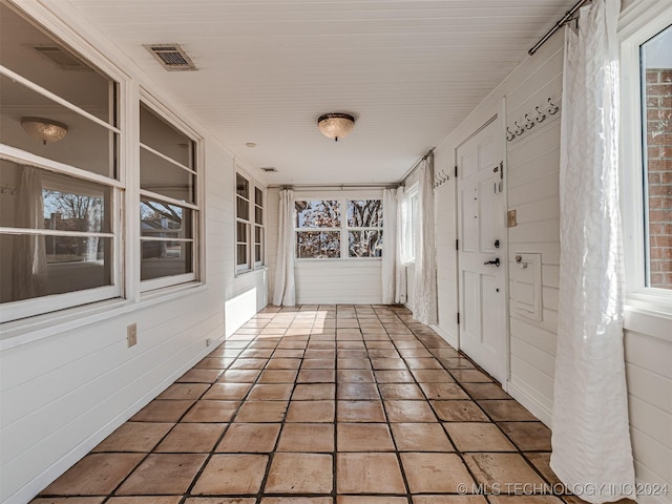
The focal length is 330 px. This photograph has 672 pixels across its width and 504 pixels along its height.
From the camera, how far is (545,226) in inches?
76.6

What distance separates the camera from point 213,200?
357 centimetres

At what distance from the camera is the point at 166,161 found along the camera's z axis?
2.74 metres

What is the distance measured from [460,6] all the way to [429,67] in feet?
1.91

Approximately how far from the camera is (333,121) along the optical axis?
295 cm

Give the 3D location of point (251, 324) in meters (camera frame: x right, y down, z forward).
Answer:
(-1.18, 1.02, 4.57)

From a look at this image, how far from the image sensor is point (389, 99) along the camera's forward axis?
8.88 ft

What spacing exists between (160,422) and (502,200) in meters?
2.77

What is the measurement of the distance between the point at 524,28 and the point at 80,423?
3209 mm

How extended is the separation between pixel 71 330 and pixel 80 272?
1.20 ft

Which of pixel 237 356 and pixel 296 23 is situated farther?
pixel 237 356

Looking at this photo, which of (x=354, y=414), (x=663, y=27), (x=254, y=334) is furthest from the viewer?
(x=254, y=334)

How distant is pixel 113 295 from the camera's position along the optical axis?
206 centimetres

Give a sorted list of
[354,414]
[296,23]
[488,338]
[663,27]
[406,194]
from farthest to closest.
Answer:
[406,194]
[488,338]
[354,414]
[296,23]
[663,27]

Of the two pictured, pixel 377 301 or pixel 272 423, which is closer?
pixel 272 423

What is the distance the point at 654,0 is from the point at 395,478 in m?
2.30

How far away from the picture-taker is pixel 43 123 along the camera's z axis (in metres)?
1.59

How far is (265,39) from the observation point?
6.26 ft

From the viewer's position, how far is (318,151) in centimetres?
419

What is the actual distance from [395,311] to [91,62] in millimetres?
4805

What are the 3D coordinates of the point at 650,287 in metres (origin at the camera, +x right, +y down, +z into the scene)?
(1.36, 0.15, 1.42)

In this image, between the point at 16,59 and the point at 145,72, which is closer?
the point at 16,59

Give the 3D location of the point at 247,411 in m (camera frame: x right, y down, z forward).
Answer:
(-0.58, 1.04, 2.16)
